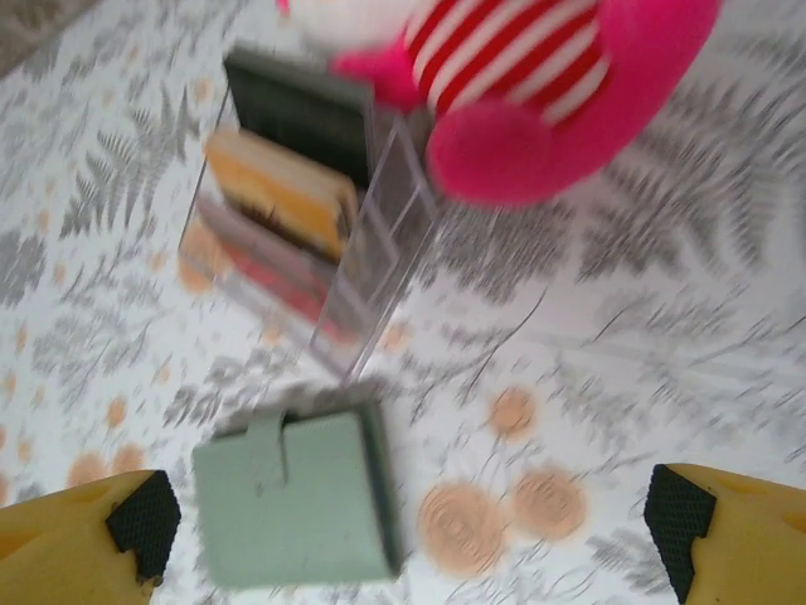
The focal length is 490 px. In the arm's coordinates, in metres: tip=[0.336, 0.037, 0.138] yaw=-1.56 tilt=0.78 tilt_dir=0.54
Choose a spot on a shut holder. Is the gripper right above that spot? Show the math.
Shut holder: at (296, 498)
Spot straight below the gripper: (546, 444)
Gap right in the image ≈ -0.111 m
Gap up in the image ≈ -0.024 m
Image right, in the arm's axes = (cos(yaw), sin(yaw)) = (cos(-1.56), sin(-1.56)) = (0.011, -1.000)
Image up, in the arm's axes = (-sin(yaw), cos(yaw)) = (1.000, 0.011)
Move = gap right · image right + gap up · image up = -0.111 · (0.011, -1.000) + (-0.024) · (1.000, 0.011) = (-0.025, 0.111) m
Goal = tip + move = (0.336, 0.037) + (-0.025, 0.111) = (0.311, 0.148) m
Distance to move = √((-0.025)² + 0.111²) = 0.114 m
Lined up (within 0.02 m)? 0.114 ≥ 0.02, so no
